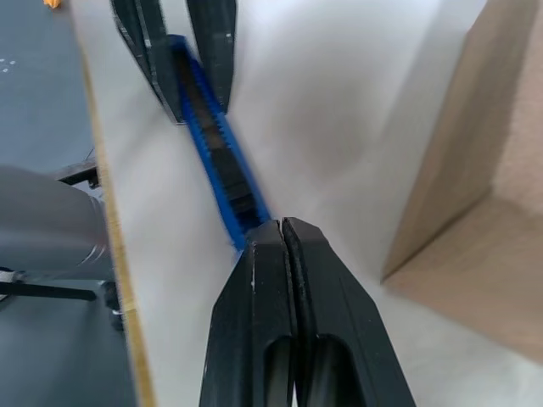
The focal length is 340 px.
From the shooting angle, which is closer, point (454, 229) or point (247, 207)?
point (454, 229)

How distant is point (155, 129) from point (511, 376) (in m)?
0.153

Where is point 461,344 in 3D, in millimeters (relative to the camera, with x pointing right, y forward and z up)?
(59, 100, -44)

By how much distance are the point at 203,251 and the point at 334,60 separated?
108 mm

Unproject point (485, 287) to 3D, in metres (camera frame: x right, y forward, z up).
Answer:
(0.051, 0.078, -0.020)

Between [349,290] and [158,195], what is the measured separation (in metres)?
0.089

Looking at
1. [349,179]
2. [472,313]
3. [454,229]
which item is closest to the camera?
[454,229]

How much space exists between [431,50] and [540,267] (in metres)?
0.134

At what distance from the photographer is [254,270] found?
6.6 cm

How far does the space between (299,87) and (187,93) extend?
5.0cm

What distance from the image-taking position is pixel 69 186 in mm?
340

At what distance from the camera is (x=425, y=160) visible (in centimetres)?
13.0

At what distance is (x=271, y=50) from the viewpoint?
0.162 meters

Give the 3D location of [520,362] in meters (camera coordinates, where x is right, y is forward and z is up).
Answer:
(0.075, 0.098, -0.048)

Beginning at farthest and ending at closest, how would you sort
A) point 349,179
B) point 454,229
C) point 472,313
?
point 349,179, point 472,313, point 454,229

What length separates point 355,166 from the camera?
13.1 cm

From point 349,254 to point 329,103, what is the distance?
69 mm

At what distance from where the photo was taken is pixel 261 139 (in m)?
0.139

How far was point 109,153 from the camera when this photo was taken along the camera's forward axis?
14.1cm

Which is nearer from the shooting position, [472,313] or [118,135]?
[472,313]

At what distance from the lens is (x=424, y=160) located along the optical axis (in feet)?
0.428

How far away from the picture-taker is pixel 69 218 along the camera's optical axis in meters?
0.316

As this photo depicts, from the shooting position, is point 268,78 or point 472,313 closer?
point 472,313
